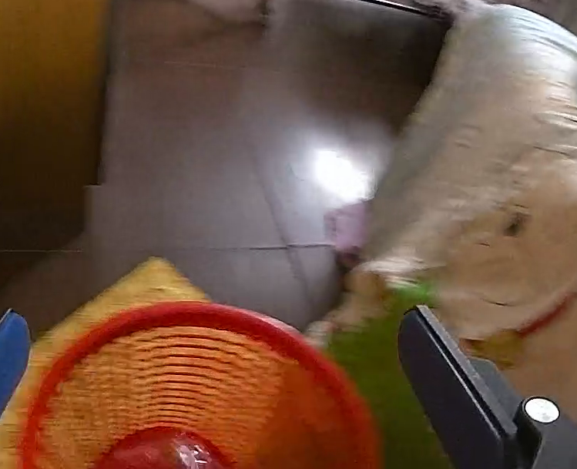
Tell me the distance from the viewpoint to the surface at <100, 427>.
It's about 334 millimetres away.
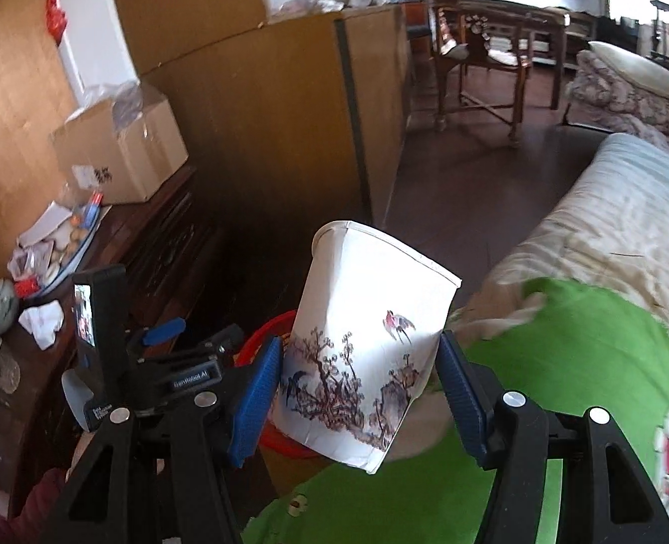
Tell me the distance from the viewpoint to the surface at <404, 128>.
It's about 1356 millimetres away.
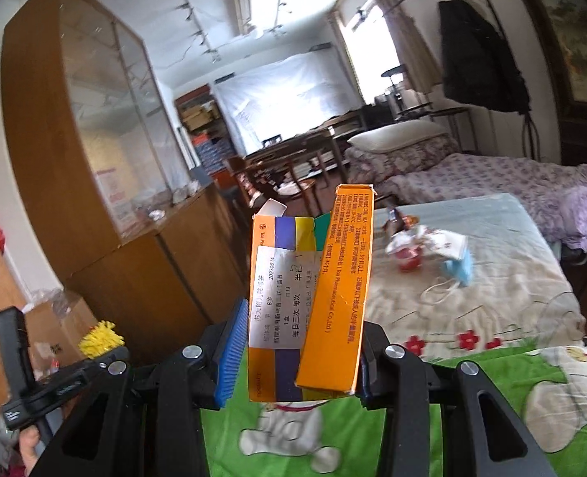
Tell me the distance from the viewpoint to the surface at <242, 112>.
It's about 3464 millimetres away.
